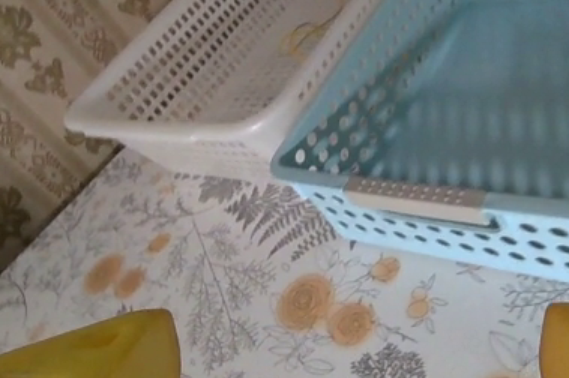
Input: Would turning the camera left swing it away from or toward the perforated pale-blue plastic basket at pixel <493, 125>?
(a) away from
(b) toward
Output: a
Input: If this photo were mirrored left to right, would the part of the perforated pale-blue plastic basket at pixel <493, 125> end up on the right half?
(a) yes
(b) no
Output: b
